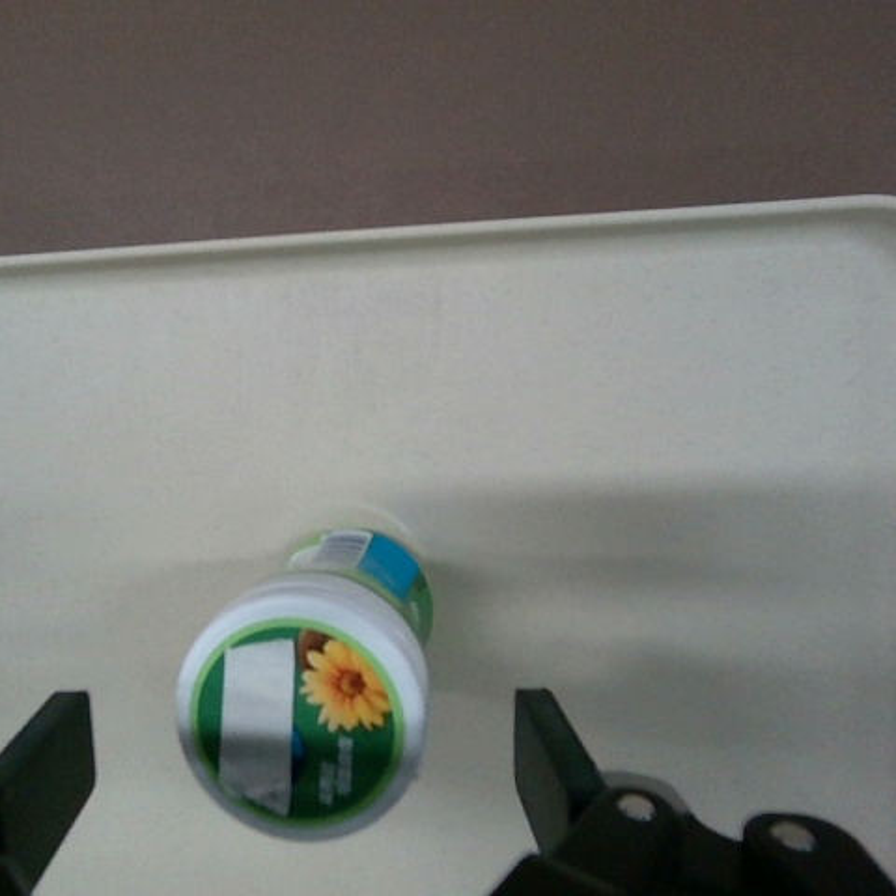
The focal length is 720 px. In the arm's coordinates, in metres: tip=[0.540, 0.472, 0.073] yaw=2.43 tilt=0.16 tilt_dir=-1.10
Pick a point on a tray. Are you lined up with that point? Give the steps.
Tray: at (648, 434)
Going straight down, the gripper lands at: (308, 694)
Gap right in the picture ≈ 0.089 m
Gap up in the picture ≈ 0.052 m
Picture right, in the arm's axes = (cos(yaw), sin(yaw)) = (cos(2.43), sin(2.43)) = (-0.757, 0.653)
Picture up, in the arm's axes = (-sin(yaw), cos(yaw)) = (-0.653, -0.757)
Move = gap right · picture right + gap up · picture up = 0.089 · (-0.757, 0.653) + 0.052 · (-0.653, -0.757) = (-0.101, 0.019) m
Goal = tip + move = (0.540, 0.472) + (-0.101, 0.019) = (0.439, 0.491) m
Distance to move = √((-0.101)² + 0.019²) = 0.103 m
Lined up (within 0.02 m)? 0.103 ≥ 0.02, so no
